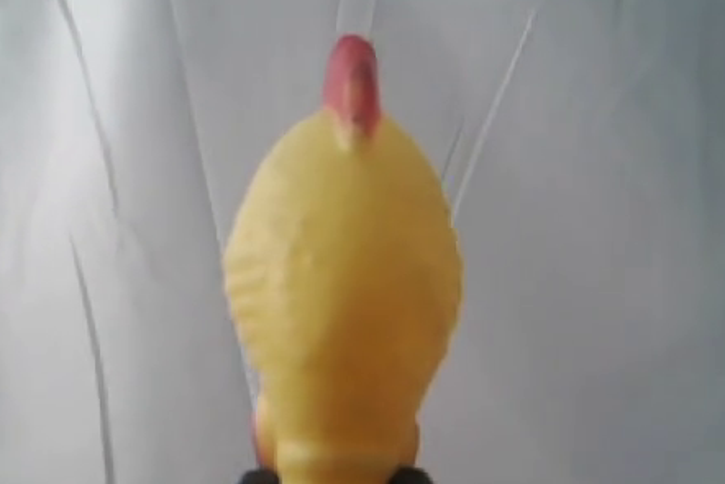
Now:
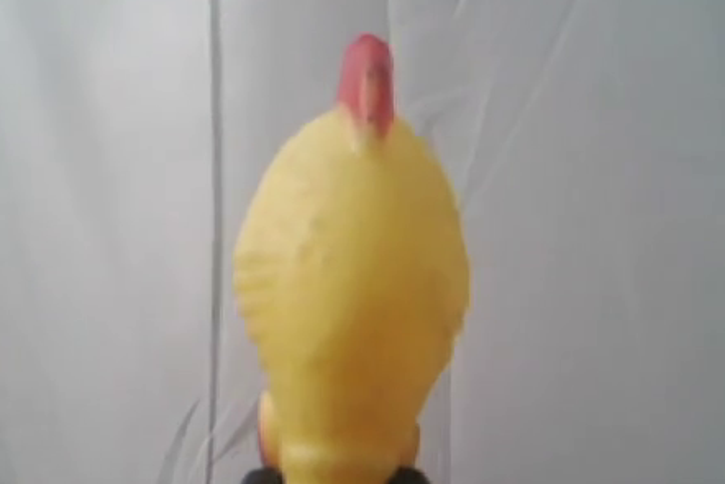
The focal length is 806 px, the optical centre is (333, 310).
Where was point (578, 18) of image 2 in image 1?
hidden
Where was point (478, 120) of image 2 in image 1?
hidden
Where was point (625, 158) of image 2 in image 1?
out of view
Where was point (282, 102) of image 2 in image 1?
out of view
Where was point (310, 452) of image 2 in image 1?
moved
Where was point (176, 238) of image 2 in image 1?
out of view
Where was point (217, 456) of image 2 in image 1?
out of view
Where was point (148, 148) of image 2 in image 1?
out of view
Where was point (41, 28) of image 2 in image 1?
out of view
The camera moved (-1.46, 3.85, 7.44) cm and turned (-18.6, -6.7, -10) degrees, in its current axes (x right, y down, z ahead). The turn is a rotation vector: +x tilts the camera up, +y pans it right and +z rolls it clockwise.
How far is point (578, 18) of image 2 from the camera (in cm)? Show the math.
Same point in image 1: hidden, so can't triangulate
Depth ≈ 34.4 cm
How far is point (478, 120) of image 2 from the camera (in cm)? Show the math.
Same point in image 1: hidden, so can't triangulate
Depth ≈ 37.1 cm
